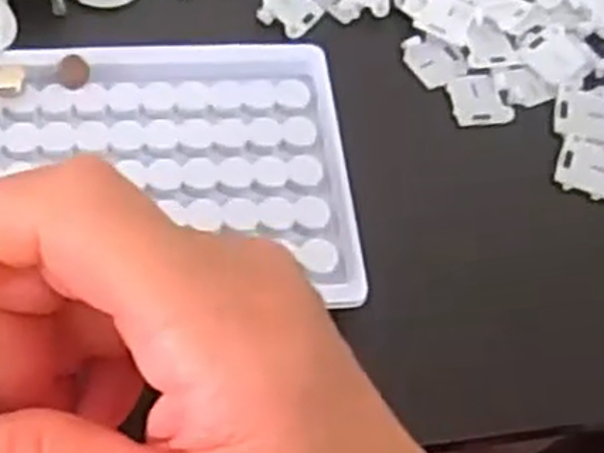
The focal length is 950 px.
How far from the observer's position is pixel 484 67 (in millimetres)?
361

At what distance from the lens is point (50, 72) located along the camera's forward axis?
0.311 m

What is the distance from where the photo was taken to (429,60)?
14.18 inches

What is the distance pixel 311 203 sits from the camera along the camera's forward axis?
12.33 inches

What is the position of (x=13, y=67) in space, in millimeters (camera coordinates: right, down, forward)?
(-97, -54, 308)

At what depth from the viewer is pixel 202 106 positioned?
0.323m

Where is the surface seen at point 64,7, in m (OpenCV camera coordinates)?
(-0.088, -0.081, 0.341)

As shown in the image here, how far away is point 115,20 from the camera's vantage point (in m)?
0.351

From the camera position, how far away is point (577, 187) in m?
0.345

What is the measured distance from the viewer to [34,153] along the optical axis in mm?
303

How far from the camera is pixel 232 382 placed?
0.567 feet

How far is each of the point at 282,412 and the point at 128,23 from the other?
8.57 inches

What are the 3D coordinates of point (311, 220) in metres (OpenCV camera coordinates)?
(0.002, -0.002, 0.311)
